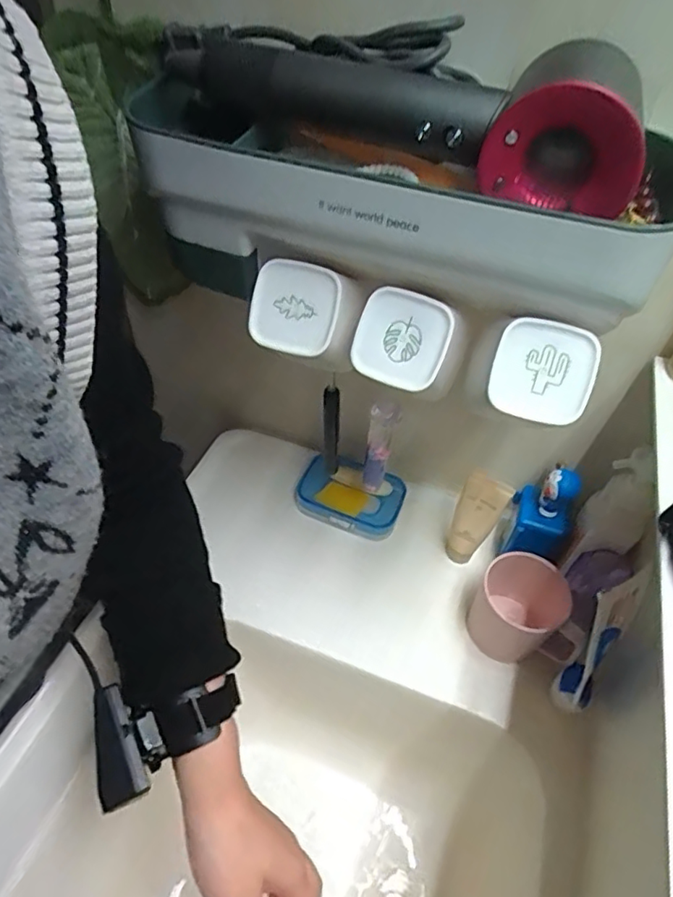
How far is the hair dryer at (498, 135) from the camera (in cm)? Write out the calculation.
Opposite edges: (172, 74), (642, 86)
Actual size ≈ 27.5 cm
Apparent size = sqrt((642 - 172)^2 + (86 - 74)^2) = 470 px
Focal length ≈ 570 px
Distance from the camera = focal length * actual size / apparent size = 570 * 27.5 / 470 = 33.4 cm
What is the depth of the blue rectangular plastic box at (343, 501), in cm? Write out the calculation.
Opposite edges: (297, 482), (400, 513)
Actual size ≈ 11.8 cm
Apparent size = sqrt((400 - 297)^2 + (513 - 482)^2) = 108 px
Distance from the camera = focal length * actual size / apparent size = 570 * 11.8 / 108 = 62.3 cm
